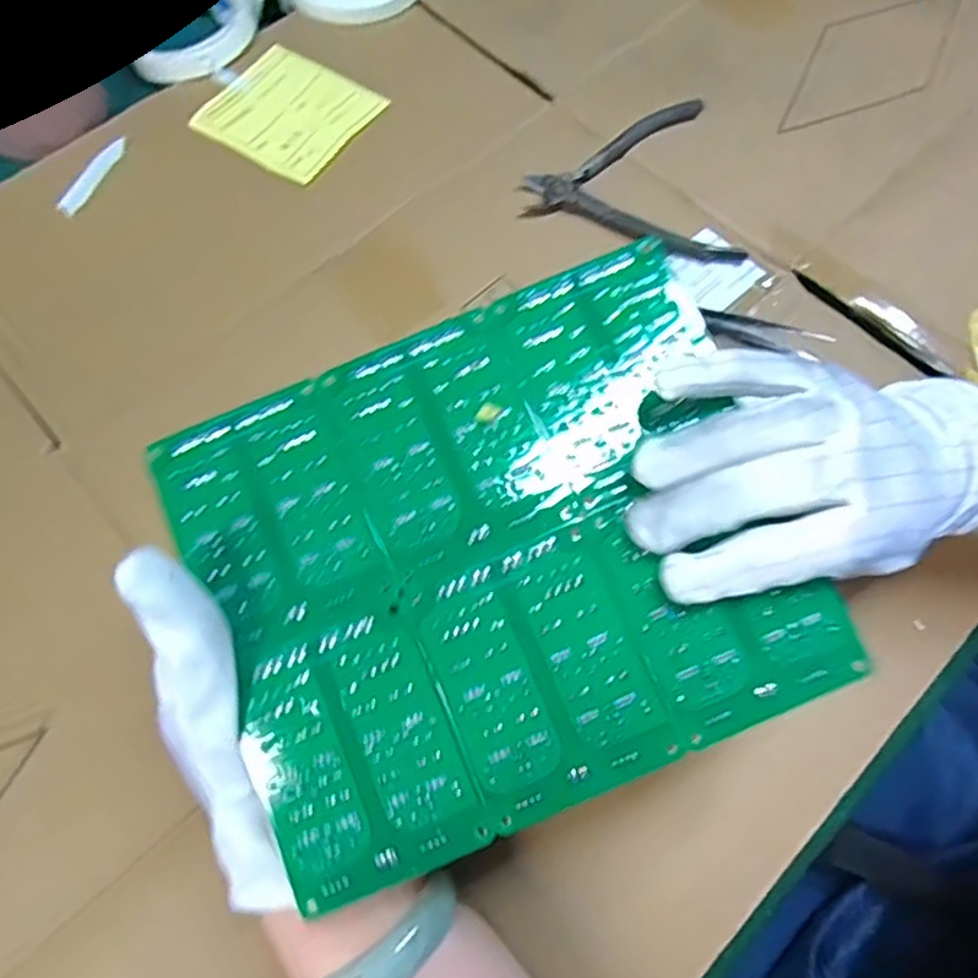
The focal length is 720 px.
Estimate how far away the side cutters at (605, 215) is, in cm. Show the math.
Edge pixels: (520, 186), (748, 259)
Physical size ≈ 15.7 cm
Apparent size = √((748 - 520)² + (259 - 186)²) = 239 px
Distance = focal length × physical size / apparent size = 720 × 15.7 / 239 = 47.3 cm
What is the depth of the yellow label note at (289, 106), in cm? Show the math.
Edge pixels: (189, 126), (389, 100)
Physical size ≈ 14.2 cm
Apparent size = √((389 - 189)² + (126 - 100)²) = 202 px
Distance = focal length × physical size / apparent size = 720 × 14.2 / 202 = 50.6 cm
